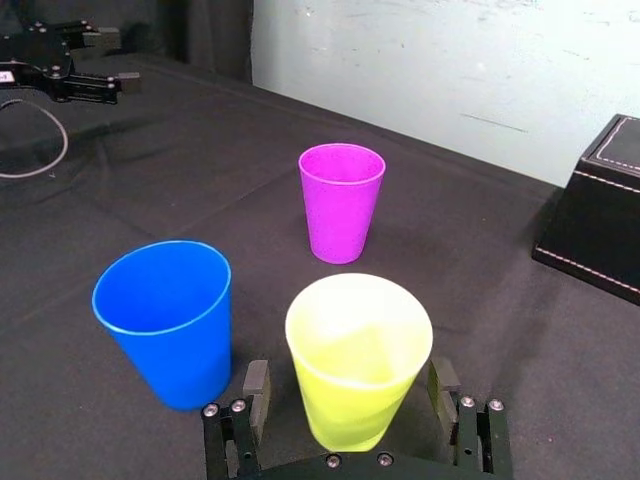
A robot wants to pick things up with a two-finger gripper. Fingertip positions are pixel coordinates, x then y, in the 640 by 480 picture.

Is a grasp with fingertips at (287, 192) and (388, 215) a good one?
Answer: Yes

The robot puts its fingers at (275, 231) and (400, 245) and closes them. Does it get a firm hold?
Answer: No

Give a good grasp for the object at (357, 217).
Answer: [[285, 192], [394, 199]]

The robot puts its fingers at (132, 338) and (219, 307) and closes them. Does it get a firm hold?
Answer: No

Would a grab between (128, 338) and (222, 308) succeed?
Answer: No

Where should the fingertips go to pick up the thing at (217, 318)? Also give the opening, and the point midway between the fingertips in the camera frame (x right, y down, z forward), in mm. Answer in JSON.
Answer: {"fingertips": [[88, 353], [254, 296]], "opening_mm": 85, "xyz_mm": [-77, 40, 206]}

